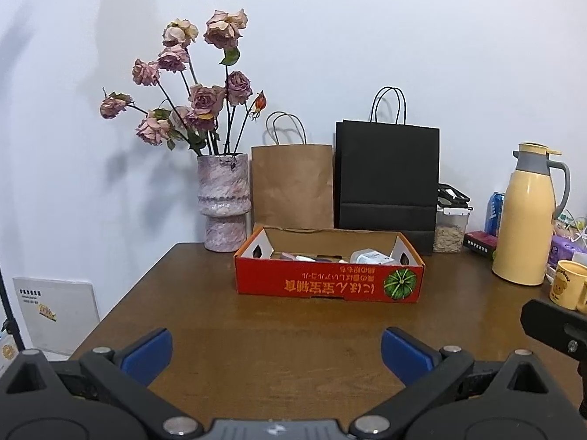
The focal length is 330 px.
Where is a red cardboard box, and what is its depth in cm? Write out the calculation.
Location: (261, 274)
Endpoints: (234, 259), (424, 269)
Apparent span = √((424 - 234)² + (269 - 259)²) = 190 px
True span ≈ 31.9 cm
Depth = focal length · true span / apparent span = 330 · 31.9 / 190 = 55.4 cm
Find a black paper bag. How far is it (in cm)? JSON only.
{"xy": [387, 167], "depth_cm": 72.1}
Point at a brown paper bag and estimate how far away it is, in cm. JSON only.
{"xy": [292, 177], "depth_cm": 78.2}
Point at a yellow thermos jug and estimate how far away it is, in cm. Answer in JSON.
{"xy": [529, 212], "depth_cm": 53.1}
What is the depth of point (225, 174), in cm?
72.2
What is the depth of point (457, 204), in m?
0.741
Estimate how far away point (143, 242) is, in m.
0.911
